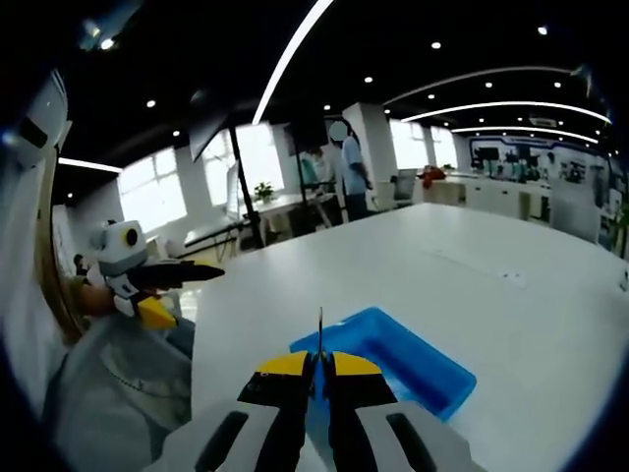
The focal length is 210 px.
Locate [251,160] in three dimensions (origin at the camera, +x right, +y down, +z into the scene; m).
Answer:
(-1.367, -1.876, 3.825)

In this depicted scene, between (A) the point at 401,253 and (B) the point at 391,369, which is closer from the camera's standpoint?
(B) the point at 391,369

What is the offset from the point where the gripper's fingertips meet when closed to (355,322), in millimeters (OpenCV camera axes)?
(43, 26, 123)

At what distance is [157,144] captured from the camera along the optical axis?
288.1 cm

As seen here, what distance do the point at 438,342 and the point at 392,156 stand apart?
169.00 inches

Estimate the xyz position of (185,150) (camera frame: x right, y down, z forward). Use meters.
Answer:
(-2.698, -2.061, 3.234)

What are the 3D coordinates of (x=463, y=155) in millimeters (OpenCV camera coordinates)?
(4431, -2923, 4658)

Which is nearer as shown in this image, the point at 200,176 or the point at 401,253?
the point at 401,253

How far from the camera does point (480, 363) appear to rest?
170 millimetres

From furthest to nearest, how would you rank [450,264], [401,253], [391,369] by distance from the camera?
[401,253] > [450,264] > [391,369]

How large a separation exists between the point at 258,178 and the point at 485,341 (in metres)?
4.378

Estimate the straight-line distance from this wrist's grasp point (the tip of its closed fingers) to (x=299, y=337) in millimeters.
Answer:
191

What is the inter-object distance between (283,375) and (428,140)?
21.405 feet

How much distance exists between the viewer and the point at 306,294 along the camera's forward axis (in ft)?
1.373

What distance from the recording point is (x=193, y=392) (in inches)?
7.84

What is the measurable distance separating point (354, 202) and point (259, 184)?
5.186 ft

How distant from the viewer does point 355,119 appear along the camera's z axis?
341.4cm

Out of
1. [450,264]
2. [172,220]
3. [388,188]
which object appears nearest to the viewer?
[450,264]

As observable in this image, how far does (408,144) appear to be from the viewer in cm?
452.0

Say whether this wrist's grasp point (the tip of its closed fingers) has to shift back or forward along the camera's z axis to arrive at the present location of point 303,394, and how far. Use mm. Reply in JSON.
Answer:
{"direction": "back", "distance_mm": 63}

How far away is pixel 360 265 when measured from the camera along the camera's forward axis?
1.614 ft

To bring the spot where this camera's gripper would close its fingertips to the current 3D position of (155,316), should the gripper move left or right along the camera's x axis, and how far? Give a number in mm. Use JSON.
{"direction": "left", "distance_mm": 157}

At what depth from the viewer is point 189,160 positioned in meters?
3.335

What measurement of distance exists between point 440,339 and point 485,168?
18.167 ft

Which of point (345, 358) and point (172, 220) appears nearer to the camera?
point (345, 358)

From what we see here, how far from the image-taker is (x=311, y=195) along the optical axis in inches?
89.39

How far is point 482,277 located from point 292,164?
4.398m
